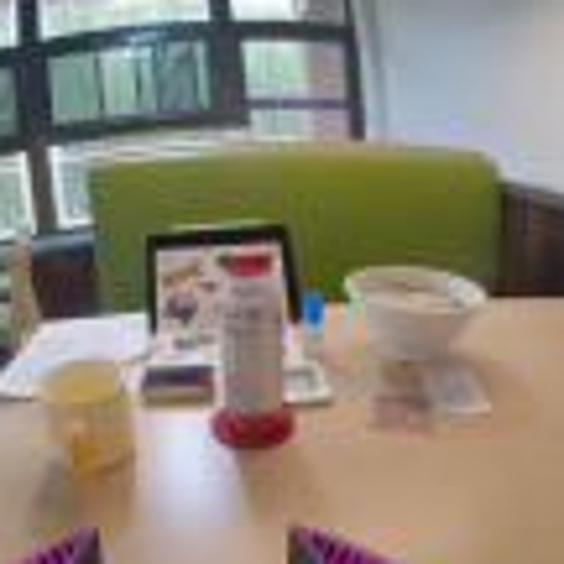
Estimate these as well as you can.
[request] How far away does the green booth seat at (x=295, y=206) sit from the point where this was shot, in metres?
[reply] 1.29m.
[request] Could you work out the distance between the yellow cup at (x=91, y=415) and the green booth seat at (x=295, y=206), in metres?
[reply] 1.01m.
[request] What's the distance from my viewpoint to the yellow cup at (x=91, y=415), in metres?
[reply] 0.36m.
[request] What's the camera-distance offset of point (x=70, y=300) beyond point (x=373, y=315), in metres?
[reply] 2.13m.
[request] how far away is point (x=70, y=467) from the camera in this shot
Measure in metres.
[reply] 0.36m.
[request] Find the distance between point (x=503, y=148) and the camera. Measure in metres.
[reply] 1.50m.
